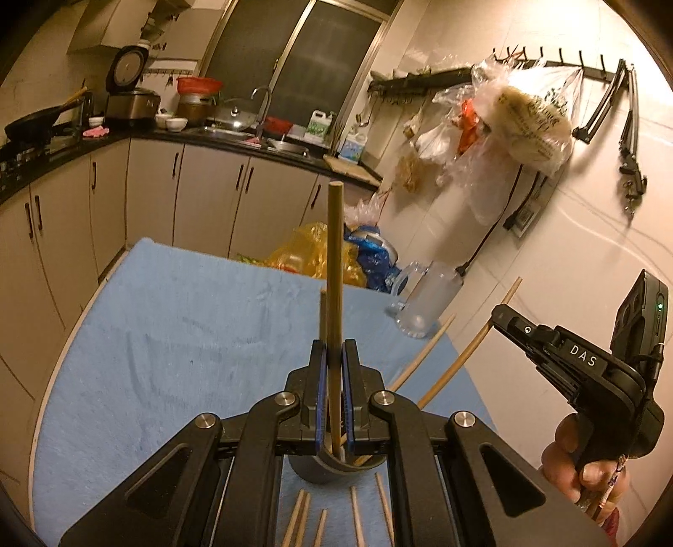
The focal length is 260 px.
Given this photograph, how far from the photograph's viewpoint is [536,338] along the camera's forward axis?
14.6 centimetres

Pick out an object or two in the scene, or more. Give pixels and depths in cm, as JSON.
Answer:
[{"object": "blue cloth", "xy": [168, 327], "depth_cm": 31.1}, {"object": "dark metal holder cup", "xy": [313, 468], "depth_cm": 20.4}, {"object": "upright wooden chopstick", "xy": [334, 269], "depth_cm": 9.7}]

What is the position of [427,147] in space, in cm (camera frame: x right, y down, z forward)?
(34.4, -49.3, 82.5)

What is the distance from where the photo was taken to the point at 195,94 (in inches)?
43.01

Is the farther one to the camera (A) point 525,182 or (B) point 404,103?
(B) point 404,103

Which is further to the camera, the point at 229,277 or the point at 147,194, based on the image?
the point at 147,194

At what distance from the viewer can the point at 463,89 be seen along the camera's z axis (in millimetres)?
617

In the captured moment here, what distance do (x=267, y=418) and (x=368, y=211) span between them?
3.917 feet

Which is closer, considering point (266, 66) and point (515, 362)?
point (515, 362)

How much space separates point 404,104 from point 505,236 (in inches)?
42.32

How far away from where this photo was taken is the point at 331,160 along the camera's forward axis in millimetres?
1428

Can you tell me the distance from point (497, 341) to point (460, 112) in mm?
716

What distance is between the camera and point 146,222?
1221mm

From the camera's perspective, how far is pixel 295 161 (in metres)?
1.218

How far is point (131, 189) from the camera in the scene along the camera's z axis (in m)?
1.069

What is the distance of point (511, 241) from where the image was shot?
0.568 m

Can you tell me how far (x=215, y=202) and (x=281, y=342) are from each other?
1.162 m

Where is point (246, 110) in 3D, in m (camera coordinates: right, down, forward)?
(-0.621, -1.201, 1.461)
